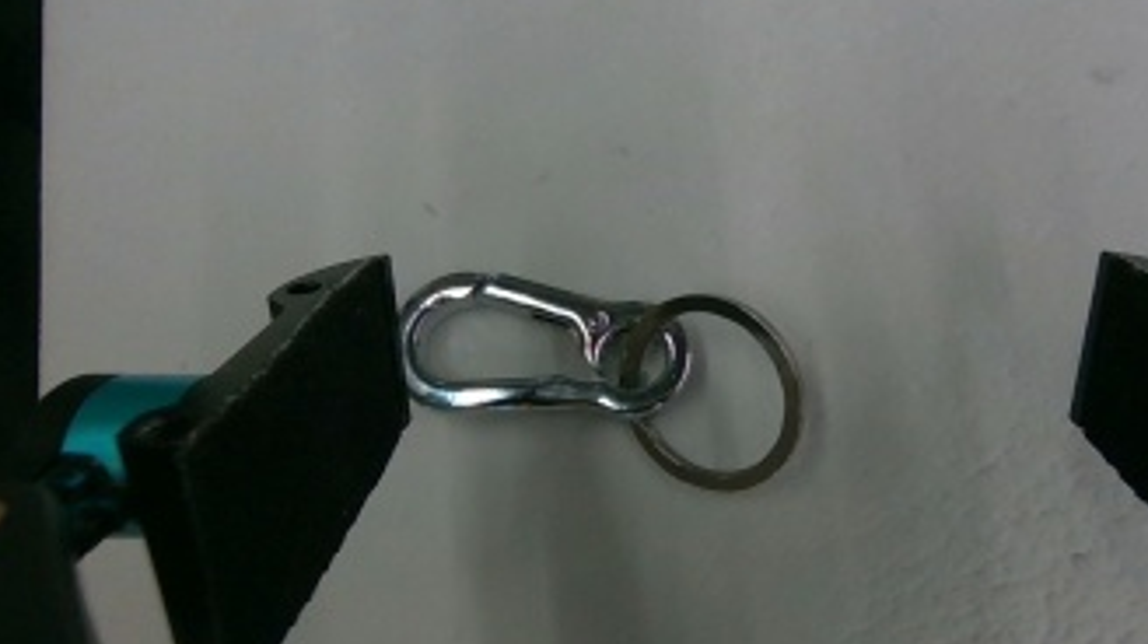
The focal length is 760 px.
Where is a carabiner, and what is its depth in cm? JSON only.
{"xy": [600, 320], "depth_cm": 12.4}
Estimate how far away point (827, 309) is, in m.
0.124
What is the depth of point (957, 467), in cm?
11.7
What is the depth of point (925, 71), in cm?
13.0
